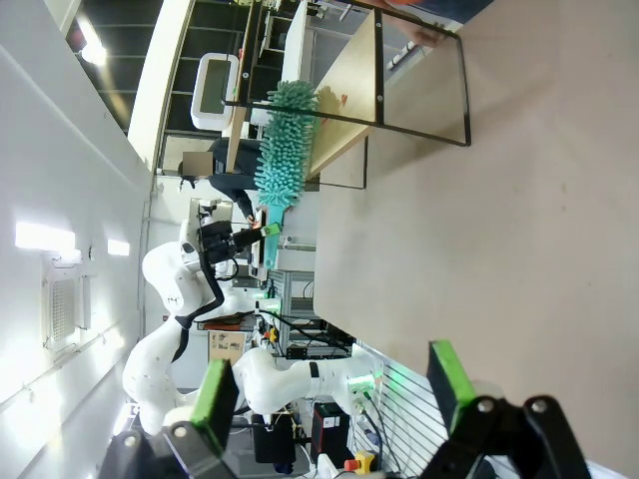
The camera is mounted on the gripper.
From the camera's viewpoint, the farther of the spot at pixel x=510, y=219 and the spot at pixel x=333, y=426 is the spot at pixel x=333, y=426.
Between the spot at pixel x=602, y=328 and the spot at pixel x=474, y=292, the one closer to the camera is the spot at pixel x=602, y=328.
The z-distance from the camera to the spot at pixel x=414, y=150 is 65 cm.
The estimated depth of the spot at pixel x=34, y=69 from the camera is 161 cm.
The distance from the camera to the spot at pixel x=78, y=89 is 236 cm.
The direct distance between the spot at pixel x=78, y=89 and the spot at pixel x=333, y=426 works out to 330 cm.
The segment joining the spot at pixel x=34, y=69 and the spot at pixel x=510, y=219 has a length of 269 cm.
